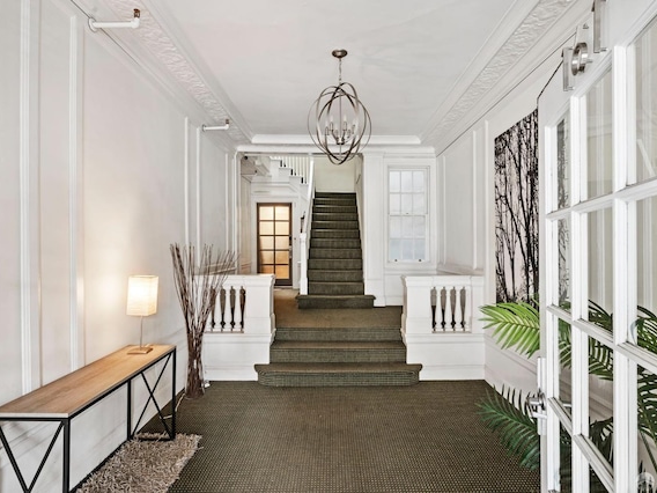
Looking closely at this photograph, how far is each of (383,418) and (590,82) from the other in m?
3.03

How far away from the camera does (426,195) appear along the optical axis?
6484mm

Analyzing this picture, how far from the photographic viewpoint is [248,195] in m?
8.20

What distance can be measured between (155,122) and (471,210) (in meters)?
3.26

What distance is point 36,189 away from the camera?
2160 millimetres

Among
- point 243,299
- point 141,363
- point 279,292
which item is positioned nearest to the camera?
point 141,363

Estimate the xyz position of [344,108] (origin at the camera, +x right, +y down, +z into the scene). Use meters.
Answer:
(0.17, -1.51, 4.78)

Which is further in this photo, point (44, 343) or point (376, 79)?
point (376, 79)

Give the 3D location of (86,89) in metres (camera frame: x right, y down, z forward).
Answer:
(-1.42, -0.92, 2.63)

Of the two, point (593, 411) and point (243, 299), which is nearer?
point (593, 411)

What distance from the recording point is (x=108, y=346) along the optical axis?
2.88 metres

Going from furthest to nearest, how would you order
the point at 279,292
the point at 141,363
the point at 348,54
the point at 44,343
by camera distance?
the point at 279,292 → the point at 348,54 → the point at 141,363 → the point at 44,343

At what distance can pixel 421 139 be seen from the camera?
6.06 m

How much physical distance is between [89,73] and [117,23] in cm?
34

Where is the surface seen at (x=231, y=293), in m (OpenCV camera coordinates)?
(-1.13, 0.55, 5.18)

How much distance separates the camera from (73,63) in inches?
97.4

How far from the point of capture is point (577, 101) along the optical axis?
1.12 meters

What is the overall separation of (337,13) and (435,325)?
324 cm

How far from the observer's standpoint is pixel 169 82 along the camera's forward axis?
3755mm

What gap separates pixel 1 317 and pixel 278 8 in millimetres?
2269

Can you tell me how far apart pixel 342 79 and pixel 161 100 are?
5.17 ft

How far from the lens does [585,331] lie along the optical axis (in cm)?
104
